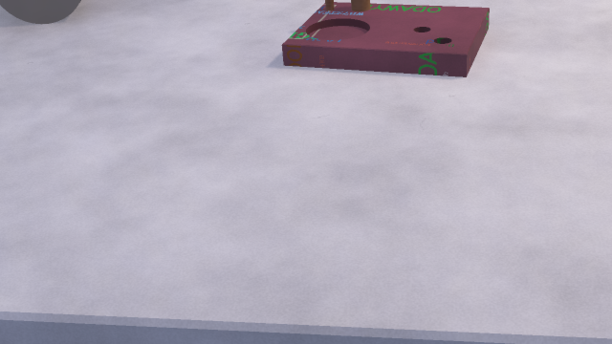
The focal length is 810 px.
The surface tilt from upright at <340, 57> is 0°.
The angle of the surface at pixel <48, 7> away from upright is 0°.
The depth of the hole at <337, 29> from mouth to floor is 5 mm.
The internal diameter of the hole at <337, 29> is 37 mm.
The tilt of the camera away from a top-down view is 61°.
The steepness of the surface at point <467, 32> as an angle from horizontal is 0°.
